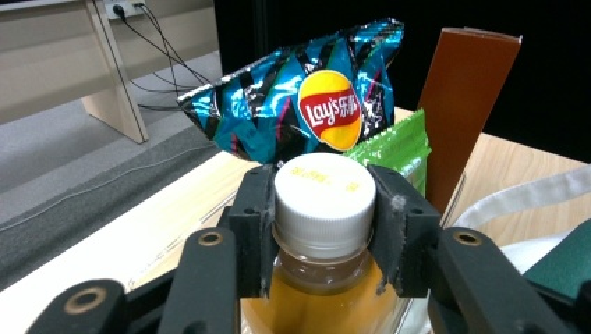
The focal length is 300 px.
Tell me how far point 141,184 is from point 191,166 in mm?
227

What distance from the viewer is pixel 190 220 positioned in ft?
1.106

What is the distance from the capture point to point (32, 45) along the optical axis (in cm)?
106.2

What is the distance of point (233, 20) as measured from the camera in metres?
1.250

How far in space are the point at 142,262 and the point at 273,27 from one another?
1.203m

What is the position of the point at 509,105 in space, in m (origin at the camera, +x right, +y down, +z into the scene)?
(0.676, -0.197, 0.948)

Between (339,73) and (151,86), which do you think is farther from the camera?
(151,86)

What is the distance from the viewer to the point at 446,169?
24.1 cm

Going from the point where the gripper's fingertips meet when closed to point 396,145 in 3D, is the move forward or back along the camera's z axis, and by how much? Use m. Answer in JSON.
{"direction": "forward", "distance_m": 0.077}

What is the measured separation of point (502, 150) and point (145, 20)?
1450 millimetres

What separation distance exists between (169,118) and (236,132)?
173.6 cm

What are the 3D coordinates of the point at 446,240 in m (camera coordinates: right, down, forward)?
(0.034, 0.016, 0.067)

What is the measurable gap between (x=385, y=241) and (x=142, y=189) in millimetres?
1395

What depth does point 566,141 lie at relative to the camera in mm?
909

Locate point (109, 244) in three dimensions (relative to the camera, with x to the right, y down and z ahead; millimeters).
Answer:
(-192, 80, 310)

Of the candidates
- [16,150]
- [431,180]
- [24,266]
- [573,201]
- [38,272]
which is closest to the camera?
[431,180]

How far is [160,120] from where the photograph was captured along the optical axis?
1747 mm

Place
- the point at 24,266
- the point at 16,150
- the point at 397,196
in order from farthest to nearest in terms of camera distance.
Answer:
the point at 16,150 > the point at 24,266 > the point at 397,196

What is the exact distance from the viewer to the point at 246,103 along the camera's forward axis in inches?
7.33

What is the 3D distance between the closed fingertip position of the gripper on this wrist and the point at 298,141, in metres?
0.075

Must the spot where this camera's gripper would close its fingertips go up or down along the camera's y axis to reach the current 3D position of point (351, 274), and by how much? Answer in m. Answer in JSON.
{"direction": "down", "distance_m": 0.023}

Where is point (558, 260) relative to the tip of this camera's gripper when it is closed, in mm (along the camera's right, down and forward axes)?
(139, 46, 56)

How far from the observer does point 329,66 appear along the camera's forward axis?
0.209 metres

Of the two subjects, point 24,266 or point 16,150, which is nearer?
point 24,266

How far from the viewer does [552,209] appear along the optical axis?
35.3 centimetres

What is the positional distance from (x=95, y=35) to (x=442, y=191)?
1.446 m

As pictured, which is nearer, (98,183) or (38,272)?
(38,272)
